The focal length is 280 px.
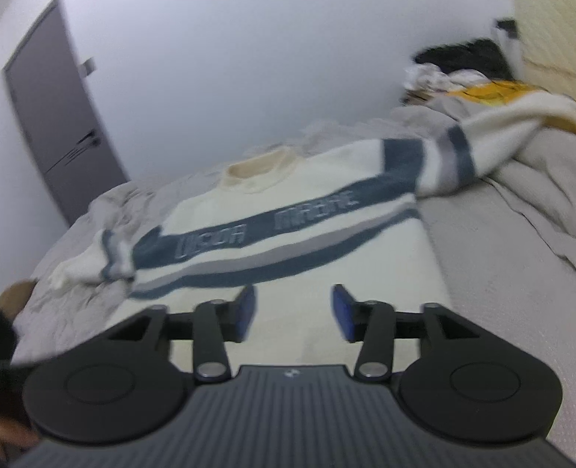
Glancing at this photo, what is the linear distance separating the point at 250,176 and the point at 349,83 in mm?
739

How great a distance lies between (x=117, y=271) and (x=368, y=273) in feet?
1.341

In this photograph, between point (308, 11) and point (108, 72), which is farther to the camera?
point (108, 72)

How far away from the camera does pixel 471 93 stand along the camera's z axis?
57.0 centimetres

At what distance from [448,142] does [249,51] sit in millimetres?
938

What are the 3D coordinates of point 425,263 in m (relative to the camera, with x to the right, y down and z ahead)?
(0.145, 0.032, 0.268)

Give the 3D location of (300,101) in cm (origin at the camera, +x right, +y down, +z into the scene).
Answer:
(5.2, -56.0, 108.1)

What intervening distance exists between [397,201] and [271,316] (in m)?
0.237

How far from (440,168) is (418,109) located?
29.3 centimetres

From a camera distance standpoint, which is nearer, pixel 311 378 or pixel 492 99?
pixel 311 378

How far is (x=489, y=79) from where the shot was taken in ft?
2.287

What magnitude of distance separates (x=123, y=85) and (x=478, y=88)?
1534 millimetres

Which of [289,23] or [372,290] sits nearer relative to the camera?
[372,290]

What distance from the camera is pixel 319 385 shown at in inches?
2.09

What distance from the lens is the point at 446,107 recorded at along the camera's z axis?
20.54 inches

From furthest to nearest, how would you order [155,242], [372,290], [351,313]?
[155,242] → [372,290] → [351,313]

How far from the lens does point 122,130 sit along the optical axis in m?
1.248

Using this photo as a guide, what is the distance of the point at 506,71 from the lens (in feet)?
2.170

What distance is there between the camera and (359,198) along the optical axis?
15.67 inches

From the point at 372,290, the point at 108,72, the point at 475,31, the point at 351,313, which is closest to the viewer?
the point at 351,313

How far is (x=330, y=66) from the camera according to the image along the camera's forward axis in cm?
98.0

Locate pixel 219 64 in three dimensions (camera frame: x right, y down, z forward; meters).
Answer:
(-0.302, -0.736, 1.023)

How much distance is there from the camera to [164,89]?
1.109 m
